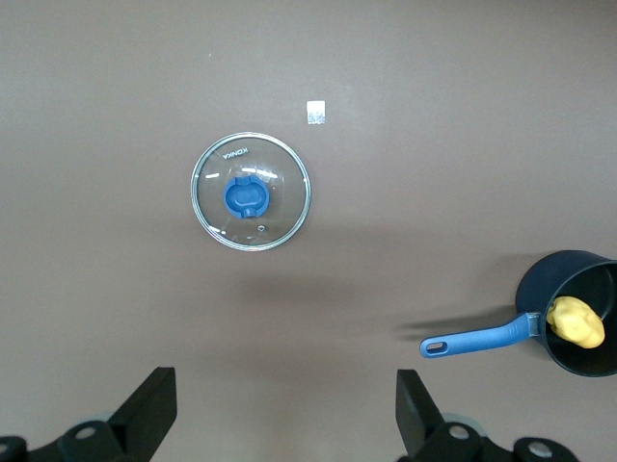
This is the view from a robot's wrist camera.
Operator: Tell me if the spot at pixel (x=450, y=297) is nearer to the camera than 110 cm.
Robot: yes
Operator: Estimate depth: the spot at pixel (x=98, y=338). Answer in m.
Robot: approximately 0.589 m
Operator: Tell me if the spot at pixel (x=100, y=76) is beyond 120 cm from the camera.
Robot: no
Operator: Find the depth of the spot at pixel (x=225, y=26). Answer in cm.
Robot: approximately 49.7 cm
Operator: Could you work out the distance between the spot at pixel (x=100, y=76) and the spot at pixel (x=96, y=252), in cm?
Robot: approximately 25.3 cm
